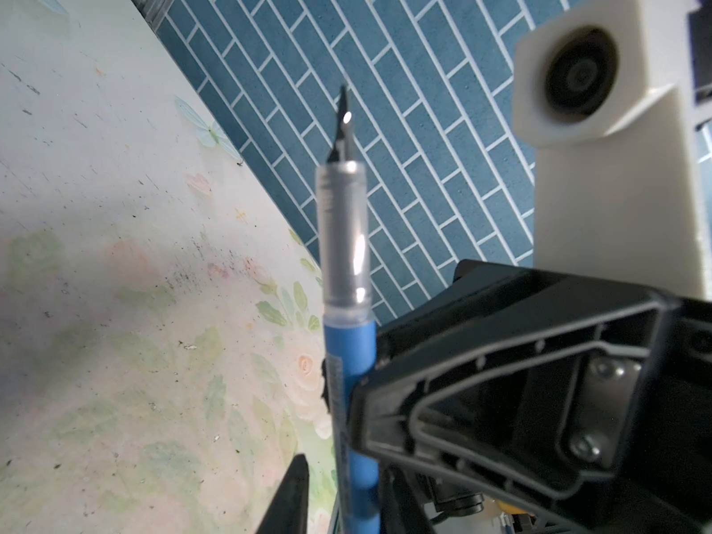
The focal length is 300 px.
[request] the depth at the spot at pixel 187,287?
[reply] approximately 11.7 in
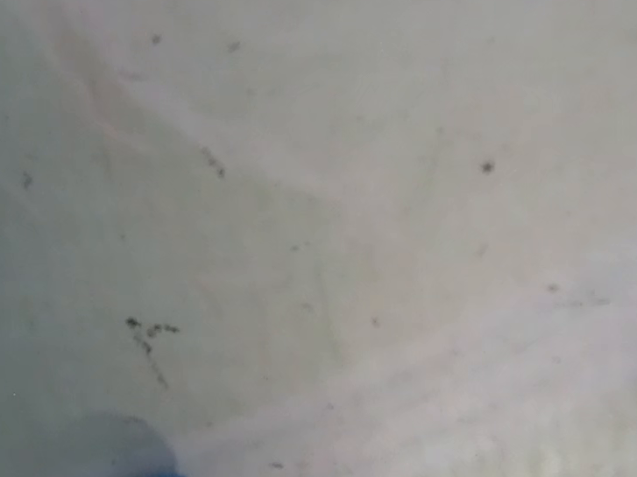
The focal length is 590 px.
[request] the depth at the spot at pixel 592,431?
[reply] approximately 3.5 in
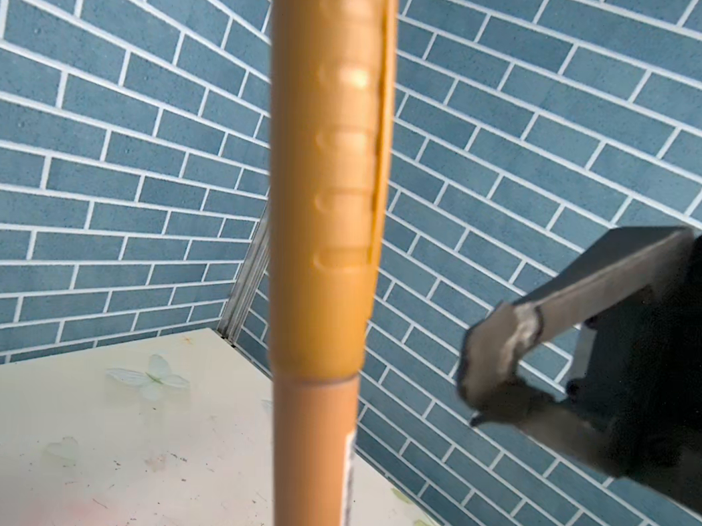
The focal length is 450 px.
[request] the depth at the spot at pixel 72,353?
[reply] approximately 23.1 in
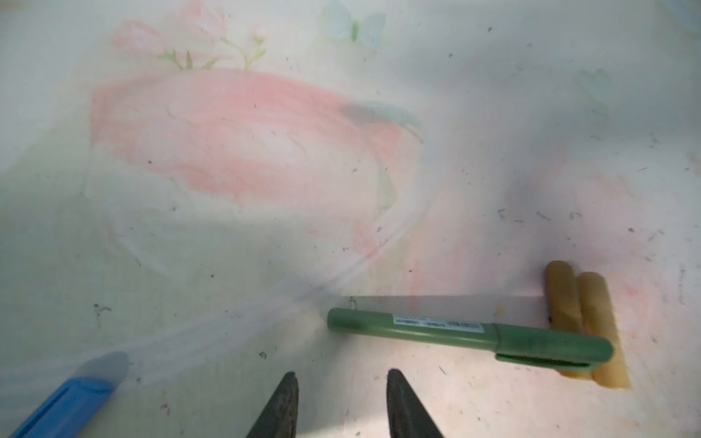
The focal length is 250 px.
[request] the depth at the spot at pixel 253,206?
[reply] approximately 5.1 in
